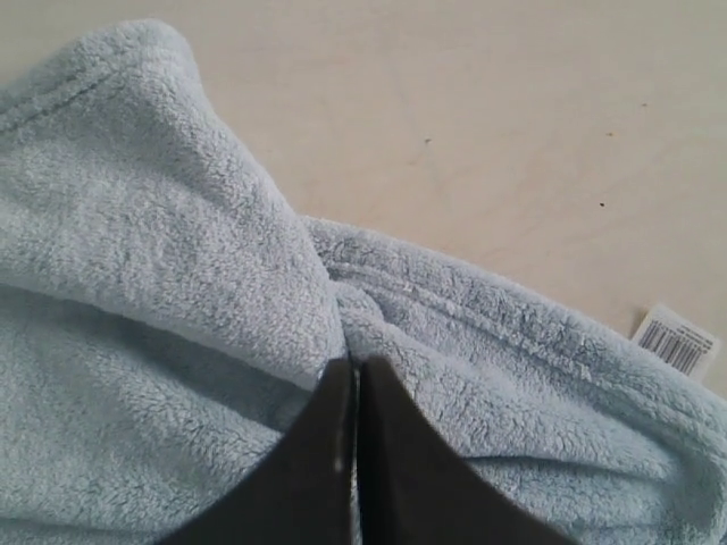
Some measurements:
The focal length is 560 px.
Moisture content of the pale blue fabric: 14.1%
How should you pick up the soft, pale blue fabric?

Pinch a fold of it firmly and lift slowly so that it doesn't slip or snag.

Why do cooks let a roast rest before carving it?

So it keeps its juices

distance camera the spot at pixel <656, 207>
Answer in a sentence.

From the lens, the spot at pixel <656, 207> is about 23.6 centimetres away.

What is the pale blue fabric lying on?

It is lying on a flat beige surface.

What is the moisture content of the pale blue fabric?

The pale blue fabric's moisture content is 14.1%.

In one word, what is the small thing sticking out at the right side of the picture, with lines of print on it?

Tag

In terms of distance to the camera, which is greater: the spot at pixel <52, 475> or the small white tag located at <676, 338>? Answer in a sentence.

Of the spot at pixel <52, 475> and the small white tag located at <676, 338>, the camera is farther from the small white tag located at <676, 338>.

